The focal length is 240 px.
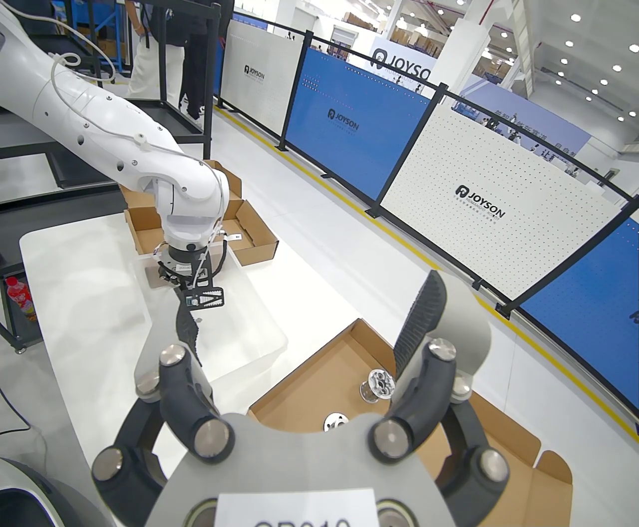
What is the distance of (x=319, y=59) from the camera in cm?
208.0

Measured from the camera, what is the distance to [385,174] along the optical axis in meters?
2.034

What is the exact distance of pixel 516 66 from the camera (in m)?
3.242

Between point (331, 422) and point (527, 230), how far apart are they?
1.817 m

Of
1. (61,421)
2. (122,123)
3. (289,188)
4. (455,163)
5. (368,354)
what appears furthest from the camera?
(289,188)

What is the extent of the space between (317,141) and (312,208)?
32.50 inches

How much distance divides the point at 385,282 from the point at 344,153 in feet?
4.246

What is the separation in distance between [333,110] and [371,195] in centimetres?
86.4

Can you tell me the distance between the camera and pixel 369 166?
6.897ft

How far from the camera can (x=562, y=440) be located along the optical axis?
1177mm

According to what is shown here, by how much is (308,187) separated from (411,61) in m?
2.855

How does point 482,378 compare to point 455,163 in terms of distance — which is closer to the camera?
point 482,378

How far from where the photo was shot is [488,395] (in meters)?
1.250

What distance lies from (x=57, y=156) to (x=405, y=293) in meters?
2.166

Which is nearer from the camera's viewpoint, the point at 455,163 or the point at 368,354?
the point at 368,354

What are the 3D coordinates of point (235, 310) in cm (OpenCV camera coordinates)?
(-16.7, 9.9, 53.4)

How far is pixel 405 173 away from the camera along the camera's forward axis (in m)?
1.897

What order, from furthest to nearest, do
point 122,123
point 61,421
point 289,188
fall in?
point 289,188 → point 61,421 → point 122,123

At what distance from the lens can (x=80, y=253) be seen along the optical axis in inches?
20.71

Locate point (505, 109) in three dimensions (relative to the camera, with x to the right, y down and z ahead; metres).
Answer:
(2.916, -2.365, 3.323)

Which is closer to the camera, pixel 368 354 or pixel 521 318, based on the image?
pixel 368 354

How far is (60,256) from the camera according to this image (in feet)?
1.665

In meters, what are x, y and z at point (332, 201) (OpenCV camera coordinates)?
(0.189, -0.586, 2.244)
